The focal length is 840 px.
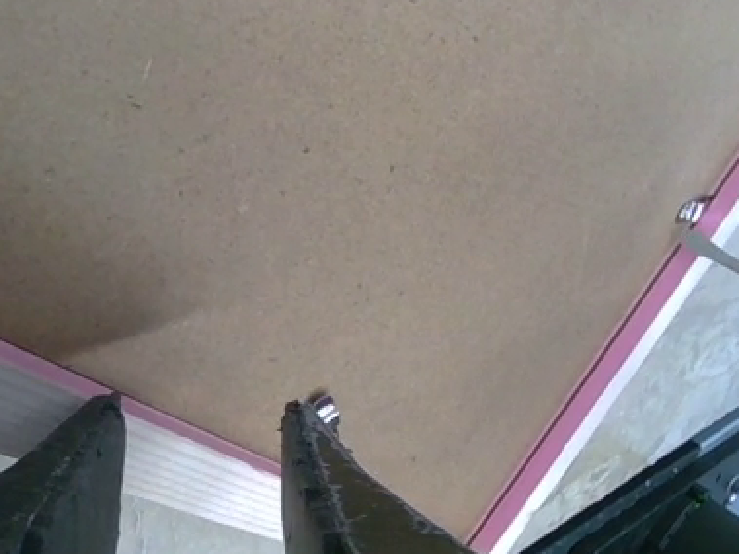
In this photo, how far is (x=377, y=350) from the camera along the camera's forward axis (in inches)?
8.46

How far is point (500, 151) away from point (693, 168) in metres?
0.119

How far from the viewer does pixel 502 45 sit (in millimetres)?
195

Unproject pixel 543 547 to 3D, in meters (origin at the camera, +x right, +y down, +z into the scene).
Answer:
(0.081, 0.128, 0.413)

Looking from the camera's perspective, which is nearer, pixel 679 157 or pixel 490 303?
pixel 490 303

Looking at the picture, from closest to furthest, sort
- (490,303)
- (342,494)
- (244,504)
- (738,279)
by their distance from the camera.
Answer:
(342,494)
(244,504)
(490,303)
(738,279)

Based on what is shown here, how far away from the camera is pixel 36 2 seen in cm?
11.5

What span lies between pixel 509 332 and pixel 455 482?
58mm

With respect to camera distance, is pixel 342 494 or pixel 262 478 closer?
pixel 342 494

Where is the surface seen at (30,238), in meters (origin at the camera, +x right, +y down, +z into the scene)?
(-0.055, -0.006, 0.130)

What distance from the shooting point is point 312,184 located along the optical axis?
170 millimetres

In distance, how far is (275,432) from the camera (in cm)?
20.1

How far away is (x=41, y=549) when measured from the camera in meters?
0.079

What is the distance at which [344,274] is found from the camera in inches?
7.55

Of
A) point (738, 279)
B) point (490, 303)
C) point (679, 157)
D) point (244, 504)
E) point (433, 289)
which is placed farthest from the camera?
point (738, 279)

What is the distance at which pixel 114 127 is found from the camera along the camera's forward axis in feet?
0.435

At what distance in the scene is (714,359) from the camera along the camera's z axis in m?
0.459

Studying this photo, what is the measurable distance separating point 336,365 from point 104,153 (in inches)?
3.59

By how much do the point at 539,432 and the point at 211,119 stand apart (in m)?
0.206

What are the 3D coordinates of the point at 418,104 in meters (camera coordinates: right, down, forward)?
(0.010, -0.037, 0.183)

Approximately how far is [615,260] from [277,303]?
0.149m

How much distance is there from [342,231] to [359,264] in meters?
0.013

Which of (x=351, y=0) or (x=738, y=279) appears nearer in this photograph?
(x=351, y=0)
